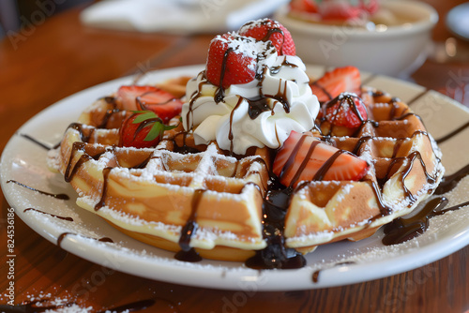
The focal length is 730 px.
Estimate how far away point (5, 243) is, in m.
0.363
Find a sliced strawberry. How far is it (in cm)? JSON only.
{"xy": [315, 161], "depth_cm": 33.8}
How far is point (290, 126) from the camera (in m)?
0.362
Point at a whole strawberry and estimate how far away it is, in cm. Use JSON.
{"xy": [230, 61], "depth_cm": 35.3}
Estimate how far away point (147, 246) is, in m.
0.333
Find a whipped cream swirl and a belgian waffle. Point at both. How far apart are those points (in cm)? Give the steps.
Whipped cream swirl: pixel (252, 107), depth ≈ 36.0 cm
Belgian waffle: pixel (240, 186), depth ≈ 32.8 cm
Gap across the image ≈ 3.8 cm
Depth gap = 36.0 − 32.8 = 3.2 cm
Total distance = √(gap across the image² + depth gap²) = √(3.8² + 3.2²) = 5.0 cm
